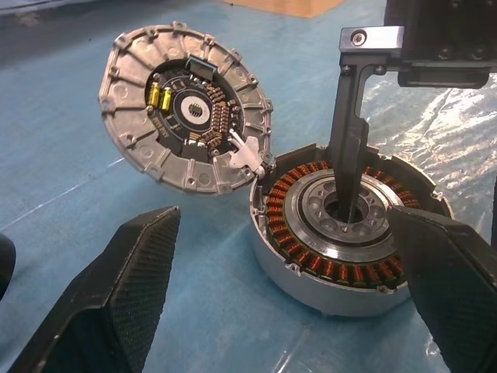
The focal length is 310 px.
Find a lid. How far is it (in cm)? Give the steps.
Location: (187, 112)
Opposite edges: (103, 80), (269, 135)
Span in the image = √((269 - 103)² + (135 - 80)²) = 175 px
True span ≈ 8.7 cm
Distance = focal length · true span / span in the image = 310 · 8.7 / 175 = 15.4 cm
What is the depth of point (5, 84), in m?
0.343
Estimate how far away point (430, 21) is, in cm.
10.4
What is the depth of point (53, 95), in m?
0.317
